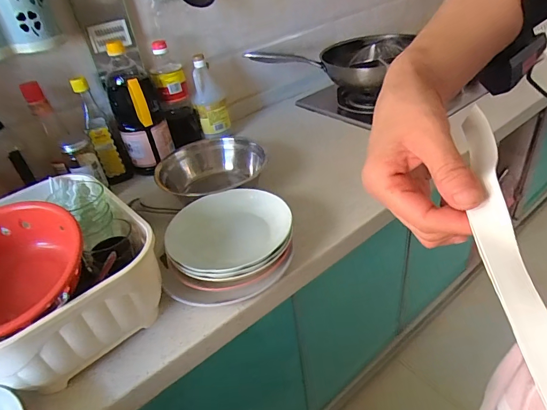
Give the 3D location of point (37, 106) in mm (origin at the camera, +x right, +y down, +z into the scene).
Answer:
(-466, -195, 746)

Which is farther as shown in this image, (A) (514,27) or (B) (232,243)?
(B) (232,243)

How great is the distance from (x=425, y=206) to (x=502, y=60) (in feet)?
0.674

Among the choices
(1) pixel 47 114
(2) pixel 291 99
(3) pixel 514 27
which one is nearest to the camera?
(3) pixel 514 27

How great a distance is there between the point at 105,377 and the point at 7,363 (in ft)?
0.406

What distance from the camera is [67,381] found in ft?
1.590

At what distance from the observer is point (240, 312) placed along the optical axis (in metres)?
0.554

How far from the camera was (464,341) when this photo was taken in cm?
128.0

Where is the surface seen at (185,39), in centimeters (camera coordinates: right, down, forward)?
(-21.4, -40.1, 91.6)

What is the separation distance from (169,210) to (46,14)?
41.8cm

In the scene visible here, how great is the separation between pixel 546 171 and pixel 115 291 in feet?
6.438

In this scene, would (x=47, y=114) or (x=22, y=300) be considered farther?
(x=47, y=114)

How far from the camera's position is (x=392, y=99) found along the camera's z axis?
0.254 meters

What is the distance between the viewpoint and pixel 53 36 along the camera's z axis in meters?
0.702

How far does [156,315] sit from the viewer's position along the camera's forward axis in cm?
54.7

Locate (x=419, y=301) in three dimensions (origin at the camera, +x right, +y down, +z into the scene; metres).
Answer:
(0.486, 0.322, 1.257)

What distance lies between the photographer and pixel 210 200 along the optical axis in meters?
0.659

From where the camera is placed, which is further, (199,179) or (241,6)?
(241,6)

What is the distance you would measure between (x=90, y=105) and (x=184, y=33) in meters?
0.286

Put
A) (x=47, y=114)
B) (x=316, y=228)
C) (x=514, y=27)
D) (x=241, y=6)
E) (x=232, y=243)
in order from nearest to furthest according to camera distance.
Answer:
(x=514, y=27) < (x=232, y=243) < (x=316, y=228) < (x=47, y=114) < (x=241, y=6)

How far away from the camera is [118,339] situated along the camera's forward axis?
19.79 inches

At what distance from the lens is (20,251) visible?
0.512 meters

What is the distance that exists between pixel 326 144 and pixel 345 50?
35.4 cm
